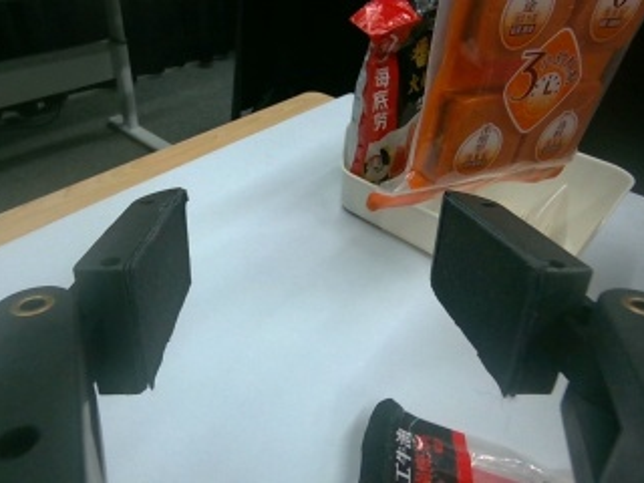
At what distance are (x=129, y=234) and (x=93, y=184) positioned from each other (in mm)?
465

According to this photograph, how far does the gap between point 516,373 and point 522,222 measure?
0.030 metres

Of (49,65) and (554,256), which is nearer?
(554,256)

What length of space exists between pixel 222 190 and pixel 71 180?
138.2 cm

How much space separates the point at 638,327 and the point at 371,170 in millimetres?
381

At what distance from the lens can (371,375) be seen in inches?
12.56

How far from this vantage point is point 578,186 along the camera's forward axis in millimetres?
441

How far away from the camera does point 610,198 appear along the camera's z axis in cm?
41.4

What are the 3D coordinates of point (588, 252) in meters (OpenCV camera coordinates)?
(0.272, 0.011, 0.469)

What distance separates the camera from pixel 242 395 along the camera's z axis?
0.957 ft

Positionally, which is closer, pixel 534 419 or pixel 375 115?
pixel 534 419

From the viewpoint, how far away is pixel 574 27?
0.271 meters

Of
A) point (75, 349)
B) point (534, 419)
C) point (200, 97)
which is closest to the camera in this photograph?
point (75, 349)

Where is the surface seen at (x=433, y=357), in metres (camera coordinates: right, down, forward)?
(0.084, 0.088, 0.340)

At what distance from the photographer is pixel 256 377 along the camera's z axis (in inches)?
11.97

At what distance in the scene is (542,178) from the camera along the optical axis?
0.341m

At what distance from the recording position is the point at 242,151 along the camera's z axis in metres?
0.550

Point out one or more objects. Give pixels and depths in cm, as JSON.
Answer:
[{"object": "bag", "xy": [512, 91], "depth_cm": 28.1}, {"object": "tray", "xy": [610, 186], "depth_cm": 42.0}]
